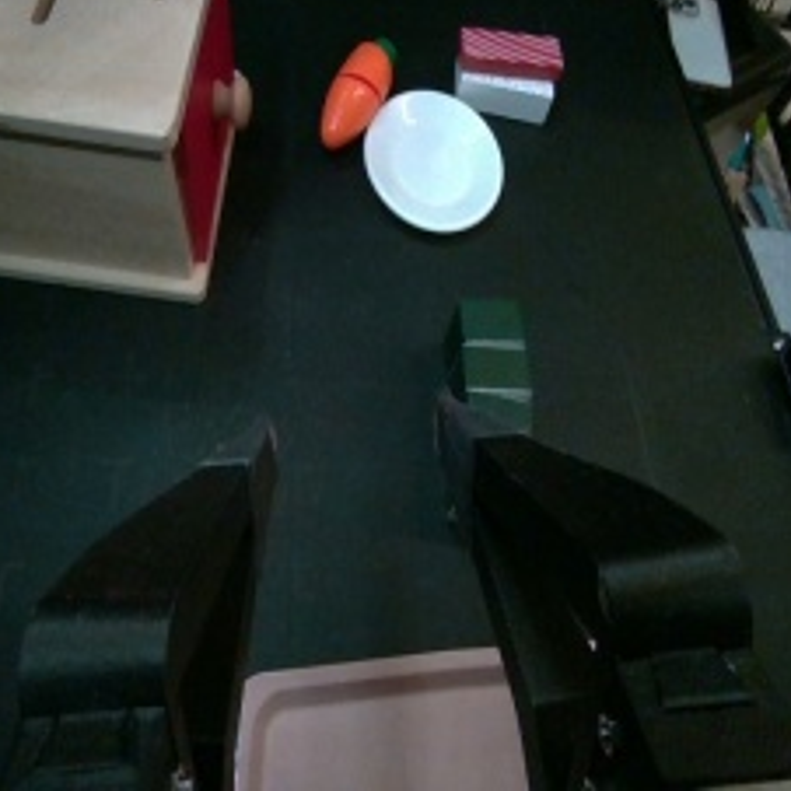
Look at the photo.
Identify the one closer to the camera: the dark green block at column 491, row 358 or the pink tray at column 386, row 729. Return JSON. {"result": "pink tray"}
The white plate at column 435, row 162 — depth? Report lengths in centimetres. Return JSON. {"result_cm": 41.8}
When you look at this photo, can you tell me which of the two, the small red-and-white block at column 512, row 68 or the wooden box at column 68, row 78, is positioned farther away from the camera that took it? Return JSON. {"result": "small red-and-white block"}
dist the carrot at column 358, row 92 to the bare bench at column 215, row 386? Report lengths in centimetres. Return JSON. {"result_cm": 20.2}
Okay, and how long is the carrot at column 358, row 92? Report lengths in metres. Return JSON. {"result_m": 0.086}
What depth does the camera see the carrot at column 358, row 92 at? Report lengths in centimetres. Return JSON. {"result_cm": 41.4}
